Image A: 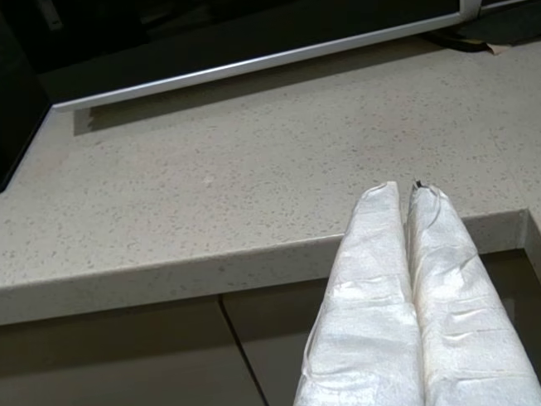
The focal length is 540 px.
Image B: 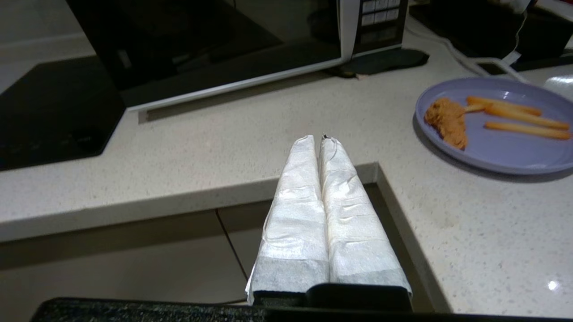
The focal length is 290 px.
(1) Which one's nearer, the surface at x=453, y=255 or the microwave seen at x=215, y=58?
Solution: The surface at x=453, y=255 is closest.
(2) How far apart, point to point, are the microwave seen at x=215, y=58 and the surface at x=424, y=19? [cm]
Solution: ~52.4 cm
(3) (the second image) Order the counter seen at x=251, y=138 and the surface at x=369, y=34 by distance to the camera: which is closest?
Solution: The nearer one is the counter seen at x=251, y=138.
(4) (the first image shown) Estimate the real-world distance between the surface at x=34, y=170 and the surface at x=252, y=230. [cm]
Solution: The distance is about 22.4 cm.
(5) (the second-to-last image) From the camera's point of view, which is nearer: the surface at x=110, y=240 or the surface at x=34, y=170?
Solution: That's the surface at x=110, y=240.
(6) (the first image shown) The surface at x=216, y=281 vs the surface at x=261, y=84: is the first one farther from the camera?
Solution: nope
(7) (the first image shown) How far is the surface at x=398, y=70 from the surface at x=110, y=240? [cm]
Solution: They're about 27.3 cm apart.
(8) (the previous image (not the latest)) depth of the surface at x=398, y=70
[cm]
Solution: 46.1 cm, roughly.
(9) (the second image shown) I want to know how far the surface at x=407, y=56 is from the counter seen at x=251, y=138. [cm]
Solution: That's roughly 32.9 cm.
